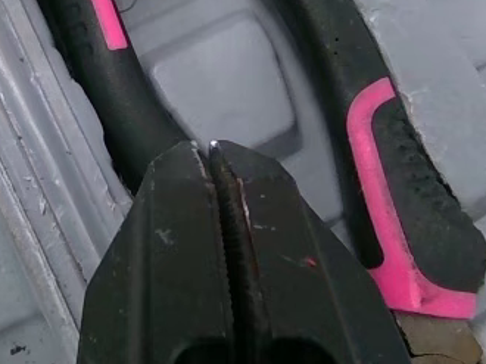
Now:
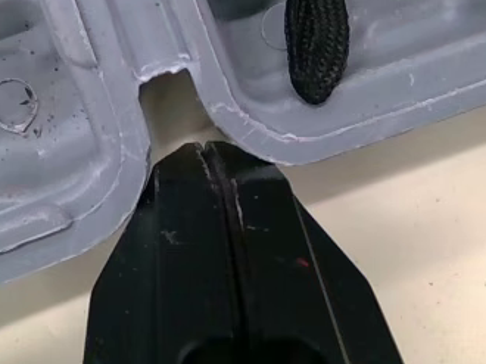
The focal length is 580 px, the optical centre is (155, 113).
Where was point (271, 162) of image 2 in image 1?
moved
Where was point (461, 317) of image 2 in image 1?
out of view
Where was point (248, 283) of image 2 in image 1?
on the gripper
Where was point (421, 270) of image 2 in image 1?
out of view
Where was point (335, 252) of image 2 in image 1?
on the gripper
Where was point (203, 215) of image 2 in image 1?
on the gripper
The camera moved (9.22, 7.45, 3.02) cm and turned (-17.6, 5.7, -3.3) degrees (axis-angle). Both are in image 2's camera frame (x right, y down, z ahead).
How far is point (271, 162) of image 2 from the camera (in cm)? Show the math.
Same point in image 1: it moved, so can't triangulate
Depth by eye ≈ 8.8 cm
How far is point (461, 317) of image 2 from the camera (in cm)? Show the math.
Same point in image 1: out of view, so can't triangulate
Depth by eye ≈ 10.8 cm
